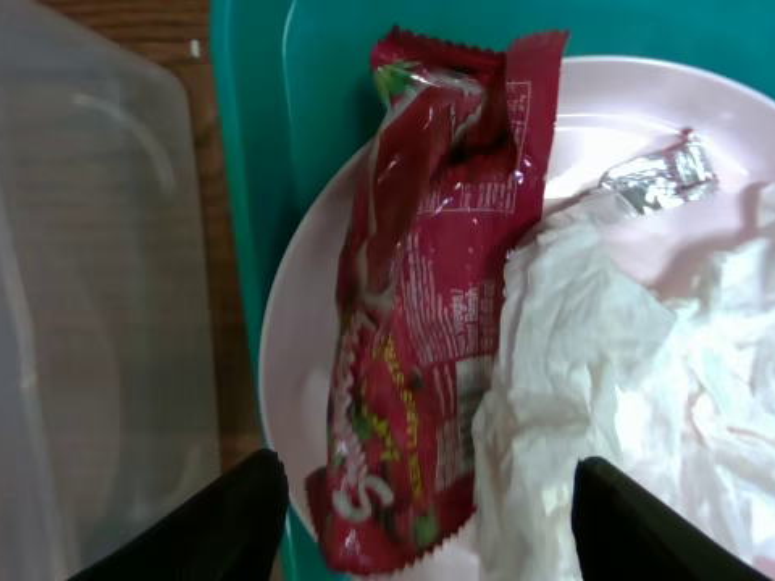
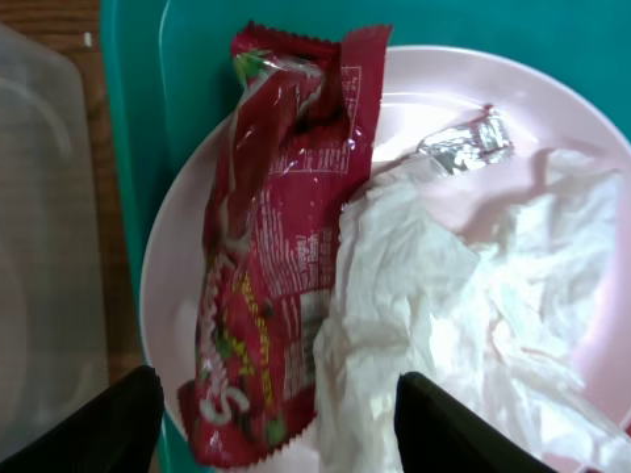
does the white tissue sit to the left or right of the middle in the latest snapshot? right
